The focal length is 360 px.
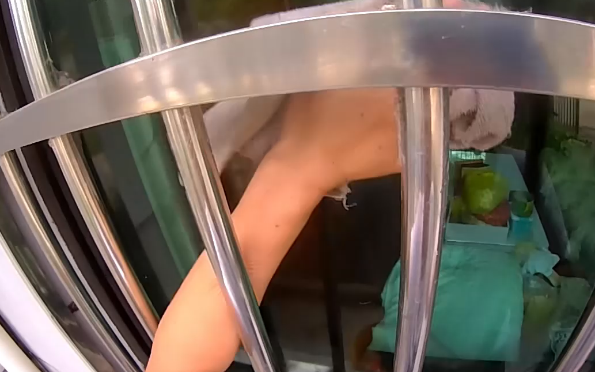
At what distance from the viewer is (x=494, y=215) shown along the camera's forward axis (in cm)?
175.6

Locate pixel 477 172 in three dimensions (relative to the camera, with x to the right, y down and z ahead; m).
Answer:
(1.053, -0.103, 1.896)

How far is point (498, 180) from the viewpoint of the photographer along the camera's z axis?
1839 mm

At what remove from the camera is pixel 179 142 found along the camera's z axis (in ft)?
0.601

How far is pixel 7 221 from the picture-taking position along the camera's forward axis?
0.440m

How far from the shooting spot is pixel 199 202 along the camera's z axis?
0.200 metres

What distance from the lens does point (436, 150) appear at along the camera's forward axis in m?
0.145

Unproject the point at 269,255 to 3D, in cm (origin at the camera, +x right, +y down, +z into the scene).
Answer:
(-2.0, 5.0, 25.0)

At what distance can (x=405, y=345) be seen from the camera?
8.01 inches

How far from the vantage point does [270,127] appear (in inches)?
10.54

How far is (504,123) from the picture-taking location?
189 mm

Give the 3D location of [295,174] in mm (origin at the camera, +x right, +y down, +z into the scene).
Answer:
(-1, -8, 236)
